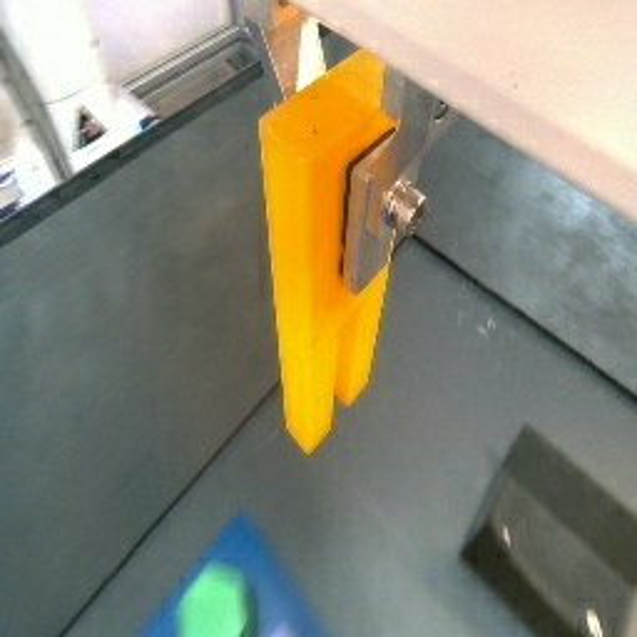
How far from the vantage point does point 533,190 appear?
1.468ft

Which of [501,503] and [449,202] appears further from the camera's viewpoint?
[449,202]

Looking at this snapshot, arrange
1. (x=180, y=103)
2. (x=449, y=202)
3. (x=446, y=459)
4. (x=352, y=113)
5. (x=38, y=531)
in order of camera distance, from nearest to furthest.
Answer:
(x=352, y=113)
(x=38, y=531)
(x=446, y=459)
(x=449, y=202)
(x=180, y=103)

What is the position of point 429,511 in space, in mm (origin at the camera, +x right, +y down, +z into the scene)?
(109, 131, 357)

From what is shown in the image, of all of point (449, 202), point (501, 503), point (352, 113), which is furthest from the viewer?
point (449, 202)

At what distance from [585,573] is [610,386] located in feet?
0.55

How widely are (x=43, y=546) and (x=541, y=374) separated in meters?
0.48

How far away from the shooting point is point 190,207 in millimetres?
358

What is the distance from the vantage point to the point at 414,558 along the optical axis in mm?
337

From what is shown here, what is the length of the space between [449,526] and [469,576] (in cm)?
3.3

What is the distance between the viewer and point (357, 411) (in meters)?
0.41

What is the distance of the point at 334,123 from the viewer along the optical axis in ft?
0.34

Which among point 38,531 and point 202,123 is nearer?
point 38,531

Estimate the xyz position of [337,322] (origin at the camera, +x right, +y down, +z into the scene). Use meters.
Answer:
(0.010, 0.000, 0.157)

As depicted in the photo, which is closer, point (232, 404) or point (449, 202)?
point (232, 404)

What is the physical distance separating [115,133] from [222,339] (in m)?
0.25

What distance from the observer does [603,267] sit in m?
0.42

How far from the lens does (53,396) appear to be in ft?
0.98

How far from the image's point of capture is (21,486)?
290 mm

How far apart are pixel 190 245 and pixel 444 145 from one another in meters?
0.34

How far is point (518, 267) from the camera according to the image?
45.5 centimetres

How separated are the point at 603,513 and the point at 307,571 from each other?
25.4cm

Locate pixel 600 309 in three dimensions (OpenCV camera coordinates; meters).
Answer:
(0.313, -0.009, 0.417)
